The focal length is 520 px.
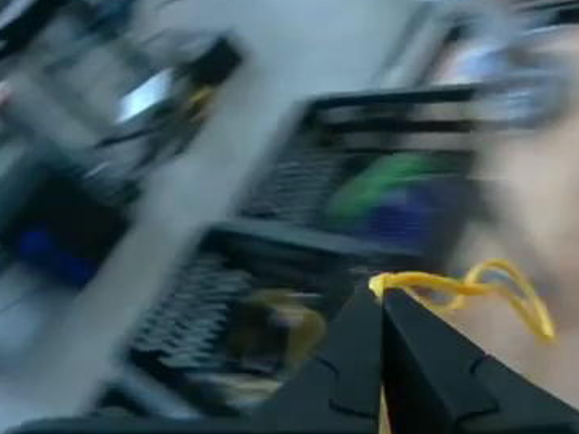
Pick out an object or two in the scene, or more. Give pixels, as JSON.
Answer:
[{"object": "yellow rubber band", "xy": [465, 292]}]

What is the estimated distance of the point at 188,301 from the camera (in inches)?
14.59

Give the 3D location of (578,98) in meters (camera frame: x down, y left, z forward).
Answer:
(-0.116, -0.282, 0.482)

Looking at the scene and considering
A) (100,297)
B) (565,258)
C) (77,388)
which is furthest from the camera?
(100,297)

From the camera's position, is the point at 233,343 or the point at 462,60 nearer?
the point at 233,343

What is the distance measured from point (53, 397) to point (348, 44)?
2132 mm

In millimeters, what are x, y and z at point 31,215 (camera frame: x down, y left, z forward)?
(-7, 1235, 2606)

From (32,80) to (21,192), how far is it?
1.14m

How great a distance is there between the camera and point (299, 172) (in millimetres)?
442

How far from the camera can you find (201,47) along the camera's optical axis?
3271 mm

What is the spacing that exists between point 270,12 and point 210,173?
1.33 meters

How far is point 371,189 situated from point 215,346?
0.16 meters

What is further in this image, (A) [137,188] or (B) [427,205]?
(A) [137,188]

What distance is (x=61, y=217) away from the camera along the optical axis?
2.67 metres

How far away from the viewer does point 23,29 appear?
3081mm

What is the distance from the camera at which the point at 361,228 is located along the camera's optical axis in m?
0.36

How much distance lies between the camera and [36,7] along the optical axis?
3.08 metres

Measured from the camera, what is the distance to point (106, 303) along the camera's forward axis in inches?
100.19
